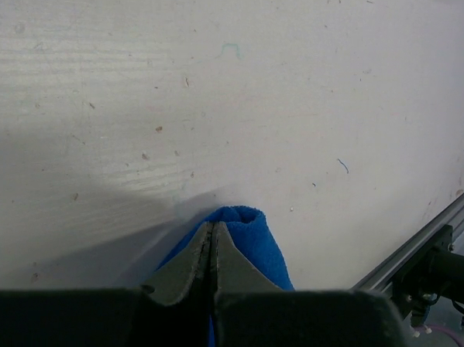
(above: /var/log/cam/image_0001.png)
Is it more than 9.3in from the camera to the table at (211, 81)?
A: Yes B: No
B
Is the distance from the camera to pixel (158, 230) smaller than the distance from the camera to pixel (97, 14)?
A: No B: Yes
A
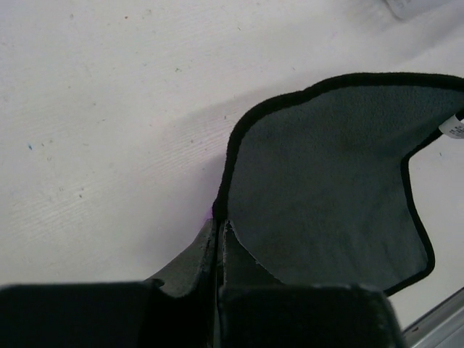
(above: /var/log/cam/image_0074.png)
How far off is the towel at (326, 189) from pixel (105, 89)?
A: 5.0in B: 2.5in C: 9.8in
C
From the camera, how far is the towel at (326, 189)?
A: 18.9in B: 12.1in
B
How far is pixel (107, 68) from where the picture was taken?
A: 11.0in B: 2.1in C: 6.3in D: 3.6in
A
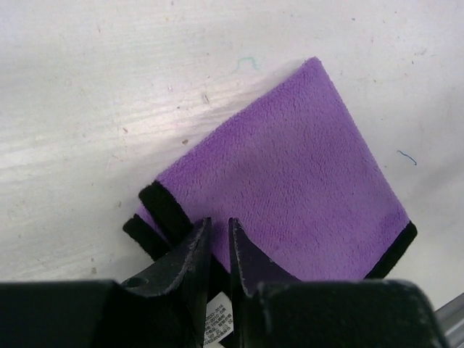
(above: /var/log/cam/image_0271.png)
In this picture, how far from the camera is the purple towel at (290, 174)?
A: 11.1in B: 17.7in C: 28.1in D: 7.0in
D
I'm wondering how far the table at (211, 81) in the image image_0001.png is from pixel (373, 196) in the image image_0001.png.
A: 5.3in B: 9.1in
B
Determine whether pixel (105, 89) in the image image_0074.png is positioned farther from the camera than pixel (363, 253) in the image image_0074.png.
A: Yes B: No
B
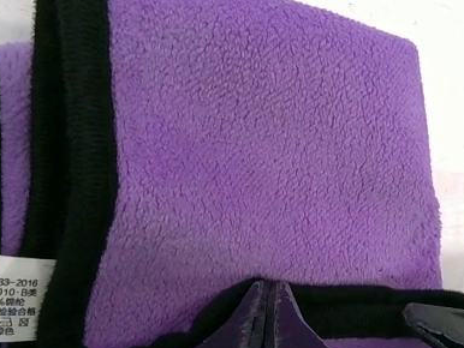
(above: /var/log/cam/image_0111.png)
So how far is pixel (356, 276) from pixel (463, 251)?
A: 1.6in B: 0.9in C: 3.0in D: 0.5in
C
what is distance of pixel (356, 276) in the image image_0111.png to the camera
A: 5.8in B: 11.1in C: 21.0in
A
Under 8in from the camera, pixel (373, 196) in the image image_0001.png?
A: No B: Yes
A
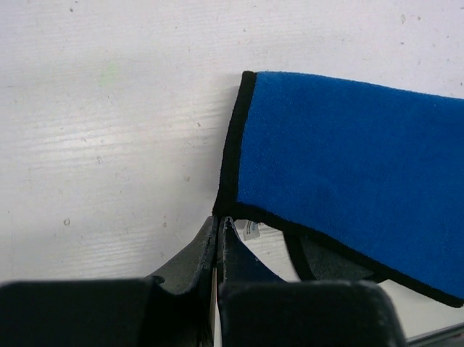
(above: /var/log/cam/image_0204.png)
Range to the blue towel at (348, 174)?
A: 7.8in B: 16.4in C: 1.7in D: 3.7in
A
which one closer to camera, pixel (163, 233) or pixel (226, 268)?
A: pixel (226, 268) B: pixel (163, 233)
A
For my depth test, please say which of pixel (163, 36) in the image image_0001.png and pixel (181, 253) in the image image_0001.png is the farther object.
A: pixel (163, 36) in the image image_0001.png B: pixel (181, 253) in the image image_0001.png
A
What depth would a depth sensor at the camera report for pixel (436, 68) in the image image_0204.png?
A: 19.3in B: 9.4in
B
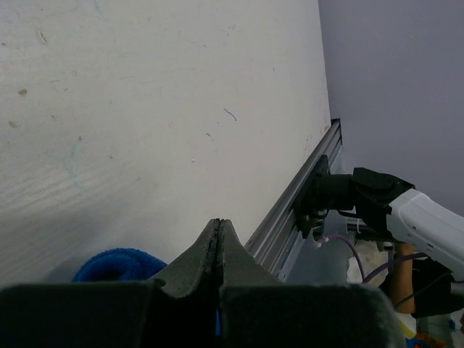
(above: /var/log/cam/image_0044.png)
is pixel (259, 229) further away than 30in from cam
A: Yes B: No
B
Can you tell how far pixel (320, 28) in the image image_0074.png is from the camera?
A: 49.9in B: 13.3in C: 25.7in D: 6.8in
B
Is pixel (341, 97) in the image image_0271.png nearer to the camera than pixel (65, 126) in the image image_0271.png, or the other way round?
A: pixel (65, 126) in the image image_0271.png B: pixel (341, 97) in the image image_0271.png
A
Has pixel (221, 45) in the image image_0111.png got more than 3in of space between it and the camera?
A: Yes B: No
A
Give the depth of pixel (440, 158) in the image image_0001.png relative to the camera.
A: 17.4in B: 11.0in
A
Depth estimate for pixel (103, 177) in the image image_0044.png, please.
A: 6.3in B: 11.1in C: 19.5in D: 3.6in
A
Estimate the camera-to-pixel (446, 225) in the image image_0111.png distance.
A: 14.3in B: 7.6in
B
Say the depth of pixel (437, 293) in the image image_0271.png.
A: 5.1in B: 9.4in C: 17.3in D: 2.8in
B
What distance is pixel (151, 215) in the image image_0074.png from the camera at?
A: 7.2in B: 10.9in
B
